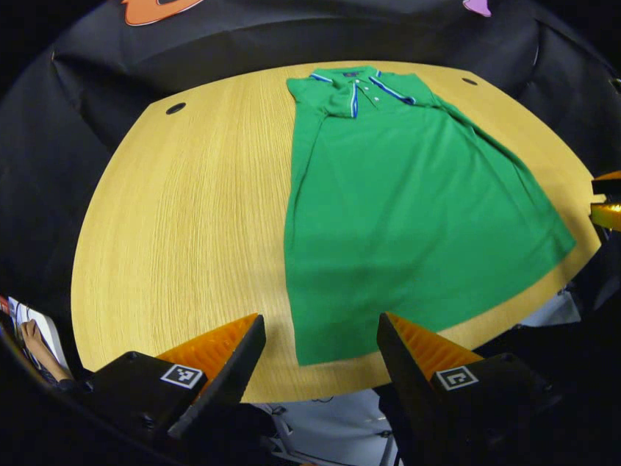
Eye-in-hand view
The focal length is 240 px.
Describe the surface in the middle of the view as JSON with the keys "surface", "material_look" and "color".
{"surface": "tabletop", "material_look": "wood grain", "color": "light tan"}

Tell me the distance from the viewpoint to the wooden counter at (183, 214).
It's 24.6 cm away.

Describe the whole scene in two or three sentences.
A green polo shirt with blue and white trim on its collar lies spread out on a light wood-grain table, with its collar pointing away from the camera. Two black and orange gripper fingers with square black-and-white markers reach in from the bottom of the view. Dark sheeting hangs behind and around the table, with parts of an orange shape and a purple shape visible at the top.

